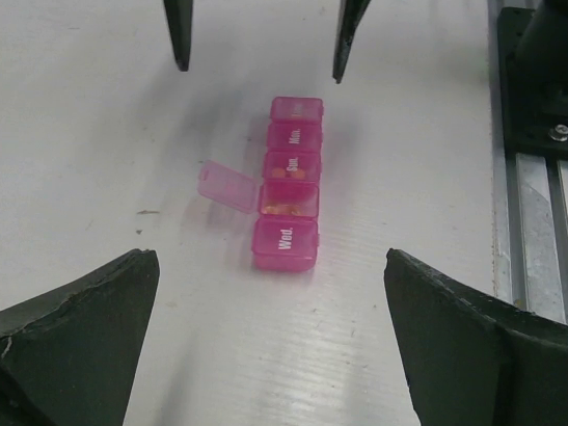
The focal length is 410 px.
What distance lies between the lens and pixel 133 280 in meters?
0.125

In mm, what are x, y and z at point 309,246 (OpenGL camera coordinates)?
(15, -20, -244)

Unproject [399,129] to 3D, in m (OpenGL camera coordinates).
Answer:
(0.093, 0.067, -0.331)

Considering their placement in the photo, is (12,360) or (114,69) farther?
(114,69)

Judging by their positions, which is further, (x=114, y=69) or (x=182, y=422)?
(x=114, y=69)

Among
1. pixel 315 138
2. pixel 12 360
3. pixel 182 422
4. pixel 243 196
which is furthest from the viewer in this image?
pixel 315 138

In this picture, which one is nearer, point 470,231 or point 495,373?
point 495,373

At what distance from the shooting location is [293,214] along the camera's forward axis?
258mm

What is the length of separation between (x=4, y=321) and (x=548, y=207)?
0.324 metres

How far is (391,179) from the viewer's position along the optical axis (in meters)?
0.301

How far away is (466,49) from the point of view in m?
0.389

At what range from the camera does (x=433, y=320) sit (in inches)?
4.14

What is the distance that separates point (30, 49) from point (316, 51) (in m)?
0.286

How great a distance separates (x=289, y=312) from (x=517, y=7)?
0.409m

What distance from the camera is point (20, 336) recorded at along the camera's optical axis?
0.070 metres

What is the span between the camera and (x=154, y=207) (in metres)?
0.287

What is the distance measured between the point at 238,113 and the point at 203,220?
0.109m

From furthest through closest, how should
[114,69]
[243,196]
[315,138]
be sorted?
[114,69]
[315,138]
[243,196]

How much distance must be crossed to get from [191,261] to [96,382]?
0.165 metres

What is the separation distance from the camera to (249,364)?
0.227 metres

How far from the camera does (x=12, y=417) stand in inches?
2.68

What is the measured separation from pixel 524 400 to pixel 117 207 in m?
0.273

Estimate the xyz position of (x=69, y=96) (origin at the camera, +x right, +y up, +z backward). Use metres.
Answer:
(-0.193, 0.105, -0.356)
